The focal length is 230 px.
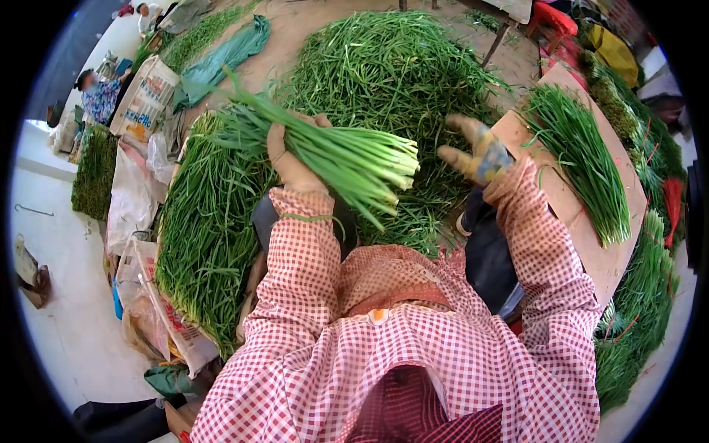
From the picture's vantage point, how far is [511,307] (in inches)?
13.02

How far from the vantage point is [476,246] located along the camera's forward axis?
1.286 ft

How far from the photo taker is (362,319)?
262 millimetres

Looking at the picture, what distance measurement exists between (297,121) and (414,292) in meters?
0.304

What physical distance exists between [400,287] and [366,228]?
467 mm

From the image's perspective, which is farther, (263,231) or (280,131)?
(263,231)

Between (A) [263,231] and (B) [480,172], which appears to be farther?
(A) [263,231]

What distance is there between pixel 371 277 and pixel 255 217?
9.57 inches

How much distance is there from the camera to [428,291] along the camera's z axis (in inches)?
12.49

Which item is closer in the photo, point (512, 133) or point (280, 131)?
point (280, 131)

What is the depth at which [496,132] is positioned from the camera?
383mm

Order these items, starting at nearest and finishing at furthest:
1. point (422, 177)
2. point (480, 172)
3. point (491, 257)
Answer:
1. point (480, 172)
2. point (491, 257)
3. point (422, 177)

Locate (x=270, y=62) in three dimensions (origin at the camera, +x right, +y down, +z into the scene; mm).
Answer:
(-494, -878, 1003)

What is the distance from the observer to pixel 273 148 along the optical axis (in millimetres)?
304

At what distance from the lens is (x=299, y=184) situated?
323 mm

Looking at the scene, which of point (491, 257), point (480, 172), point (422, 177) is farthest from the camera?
point (422, 177)

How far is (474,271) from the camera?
370 millimetres

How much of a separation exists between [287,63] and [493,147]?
114.6 cm

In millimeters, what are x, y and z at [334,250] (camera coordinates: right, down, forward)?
(-34, 51, 336)

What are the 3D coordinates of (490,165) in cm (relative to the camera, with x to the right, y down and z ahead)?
(18.0, -6.9, 26.3)

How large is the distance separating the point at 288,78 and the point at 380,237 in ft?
2.932

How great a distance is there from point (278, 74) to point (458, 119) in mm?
1080

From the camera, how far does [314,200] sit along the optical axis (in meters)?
0.310
